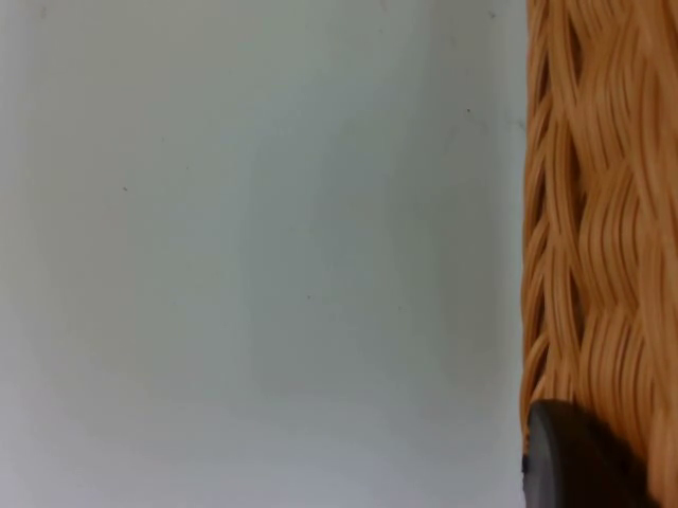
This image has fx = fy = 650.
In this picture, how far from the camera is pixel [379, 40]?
approx. 32.1 centimeters
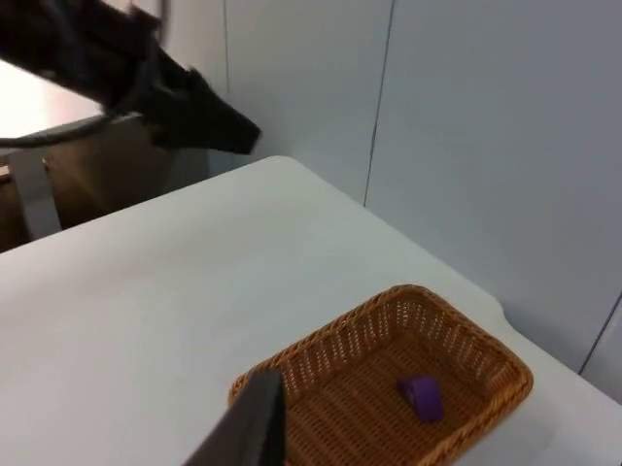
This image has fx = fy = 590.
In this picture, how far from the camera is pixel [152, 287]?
approx. 80.5 centimeters
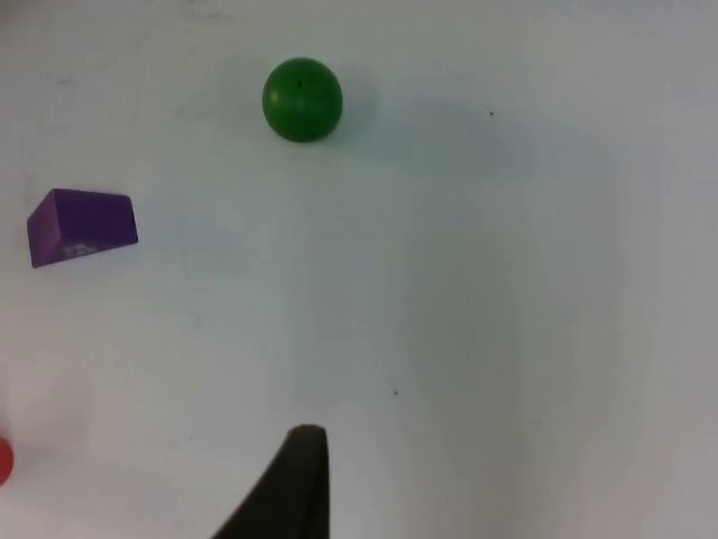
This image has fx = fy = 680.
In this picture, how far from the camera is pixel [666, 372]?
approx. 35.2 centimeters
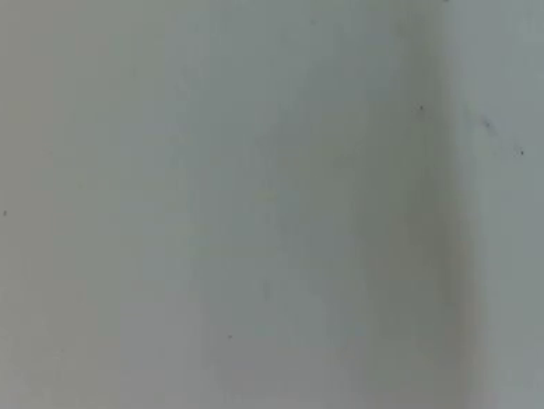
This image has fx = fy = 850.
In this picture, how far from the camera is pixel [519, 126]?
approx. 38.9 centimeters
